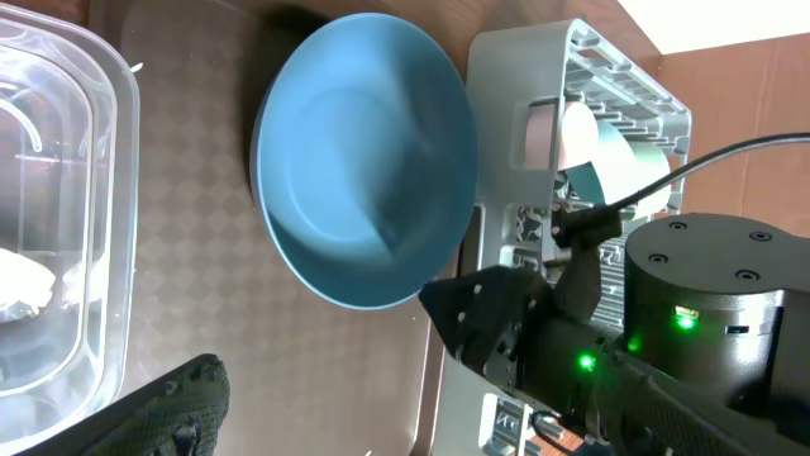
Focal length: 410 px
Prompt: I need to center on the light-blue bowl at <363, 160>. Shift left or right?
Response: Pretty sure it's left.

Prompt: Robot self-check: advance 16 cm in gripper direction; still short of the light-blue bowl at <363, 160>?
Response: yep

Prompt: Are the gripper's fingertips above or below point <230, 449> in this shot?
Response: The gripper's fingertips appear above point <230, 449> in the shot.

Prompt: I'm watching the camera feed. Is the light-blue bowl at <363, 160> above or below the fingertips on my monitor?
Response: In the image, the light-blue bowl at <363, 160> is above the fingertips.

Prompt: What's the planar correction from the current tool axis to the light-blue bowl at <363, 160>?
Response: It's 3.5 cm left and 2.5 cm down.

